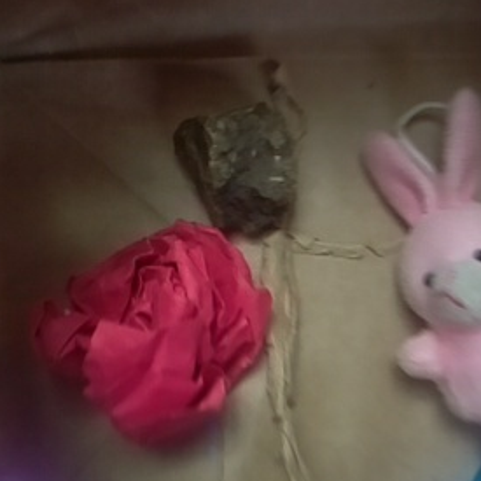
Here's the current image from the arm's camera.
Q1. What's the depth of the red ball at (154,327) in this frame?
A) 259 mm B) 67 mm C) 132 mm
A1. C

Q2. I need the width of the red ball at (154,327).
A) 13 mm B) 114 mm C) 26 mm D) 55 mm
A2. D

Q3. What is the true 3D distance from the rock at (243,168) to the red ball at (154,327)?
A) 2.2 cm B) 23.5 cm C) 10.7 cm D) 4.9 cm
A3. D

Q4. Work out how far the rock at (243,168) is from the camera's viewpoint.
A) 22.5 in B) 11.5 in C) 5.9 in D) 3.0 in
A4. C

